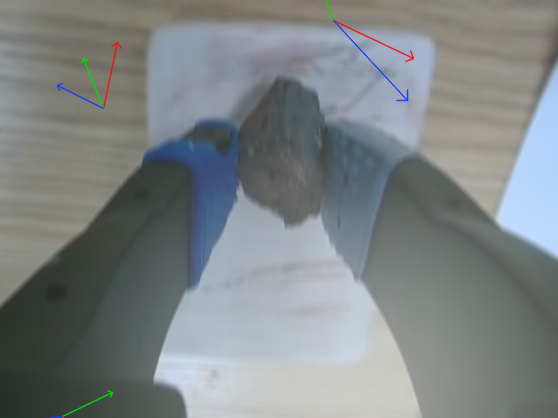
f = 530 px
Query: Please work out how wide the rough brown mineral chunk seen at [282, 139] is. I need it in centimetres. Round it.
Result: 2
